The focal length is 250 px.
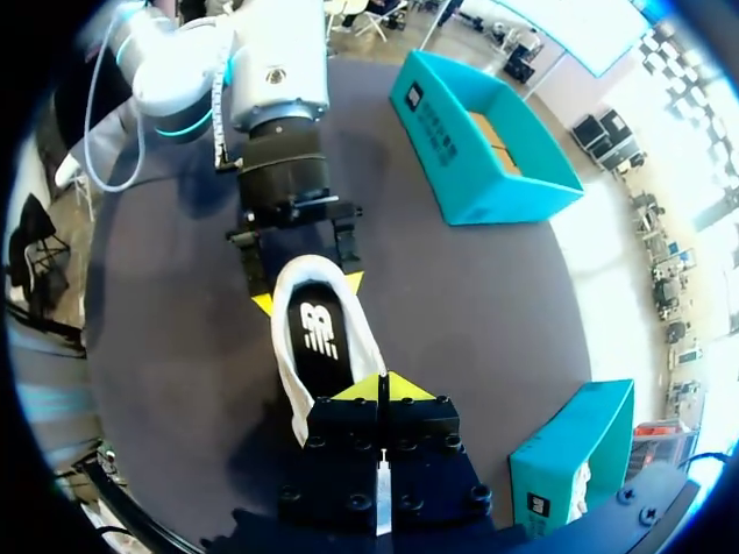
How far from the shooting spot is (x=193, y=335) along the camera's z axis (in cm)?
24.0

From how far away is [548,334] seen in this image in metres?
0.369

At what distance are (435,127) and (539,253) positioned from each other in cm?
32.8

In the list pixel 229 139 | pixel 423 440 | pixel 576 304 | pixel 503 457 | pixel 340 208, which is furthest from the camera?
pixel 576 304

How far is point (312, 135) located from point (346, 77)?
0.473m

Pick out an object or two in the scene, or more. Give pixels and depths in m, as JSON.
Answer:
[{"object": "insole", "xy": [324, 340], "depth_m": 0.240}]

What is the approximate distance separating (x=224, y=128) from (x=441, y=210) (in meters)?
0.428

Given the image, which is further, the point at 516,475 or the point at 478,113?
the point at 478,113

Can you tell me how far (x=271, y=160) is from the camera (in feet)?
0.534

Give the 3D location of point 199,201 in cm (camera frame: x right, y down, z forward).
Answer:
(-25.4, -11.2, 28.8)

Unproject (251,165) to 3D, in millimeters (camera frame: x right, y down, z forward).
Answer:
(-92, -86, 160)

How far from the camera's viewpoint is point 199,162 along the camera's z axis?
0.305 metres

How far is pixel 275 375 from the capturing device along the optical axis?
254 millimetres

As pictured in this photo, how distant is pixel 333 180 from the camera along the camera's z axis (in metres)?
0.350

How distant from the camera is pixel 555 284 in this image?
16.30 inches

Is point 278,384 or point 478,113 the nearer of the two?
point 278,384

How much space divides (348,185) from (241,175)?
0.765ft

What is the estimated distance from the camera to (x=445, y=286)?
13.42 inches
